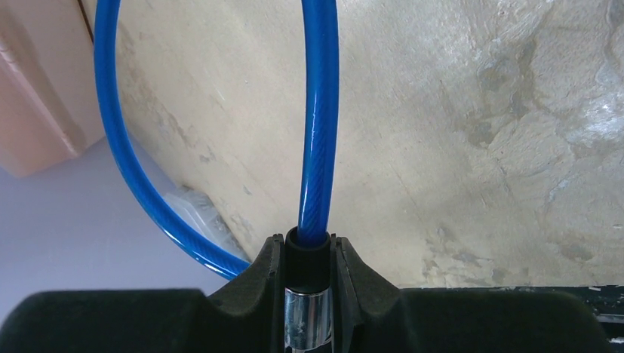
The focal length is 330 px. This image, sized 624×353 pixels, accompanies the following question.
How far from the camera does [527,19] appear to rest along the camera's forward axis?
0.405 feet

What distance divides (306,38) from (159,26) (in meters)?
0.28

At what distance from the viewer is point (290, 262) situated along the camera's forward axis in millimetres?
104

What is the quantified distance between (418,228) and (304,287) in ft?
0.47

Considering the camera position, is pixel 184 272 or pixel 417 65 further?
pixel 184 272

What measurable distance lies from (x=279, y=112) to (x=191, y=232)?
136 mm

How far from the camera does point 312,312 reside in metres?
0.12

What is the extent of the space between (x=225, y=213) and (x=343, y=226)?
0.33m

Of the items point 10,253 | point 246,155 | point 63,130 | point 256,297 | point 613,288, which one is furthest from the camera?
point 10,253

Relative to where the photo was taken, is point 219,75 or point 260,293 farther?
point 219,75

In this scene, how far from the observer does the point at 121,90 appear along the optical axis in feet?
1.87

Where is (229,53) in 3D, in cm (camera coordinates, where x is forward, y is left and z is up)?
(27.5, 6.9, 10.3)

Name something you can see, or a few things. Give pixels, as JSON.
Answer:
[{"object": "blue cable", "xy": [319, 110]}]

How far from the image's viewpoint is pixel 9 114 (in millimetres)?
481

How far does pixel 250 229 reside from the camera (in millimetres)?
540

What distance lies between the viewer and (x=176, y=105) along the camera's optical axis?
43.1 centimetres

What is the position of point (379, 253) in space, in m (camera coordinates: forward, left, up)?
(0.302, -0.062, -0.072)

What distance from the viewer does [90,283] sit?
2.119ft
